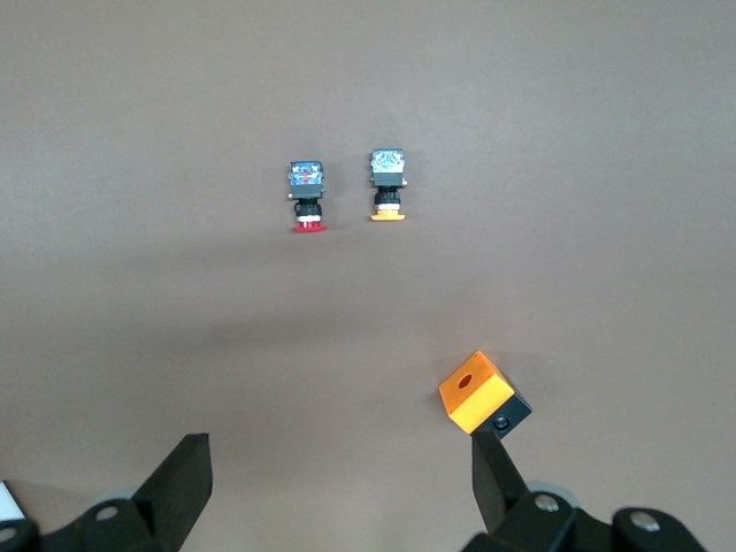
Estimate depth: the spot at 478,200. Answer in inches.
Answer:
The spot at 478,200 sits about 20.5in away.
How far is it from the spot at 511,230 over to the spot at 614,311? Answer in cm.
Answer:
Somewhere around 16.9cm.
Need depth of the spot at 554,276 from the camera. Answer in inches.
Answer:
It's 21.2in away.
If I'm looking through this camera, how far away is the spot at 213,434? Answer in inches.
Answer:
Maybe 22.8in.
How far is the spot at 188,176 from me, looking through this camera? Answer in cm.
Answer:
About 51.0cm.
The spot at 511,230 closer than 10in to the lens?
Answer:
No.
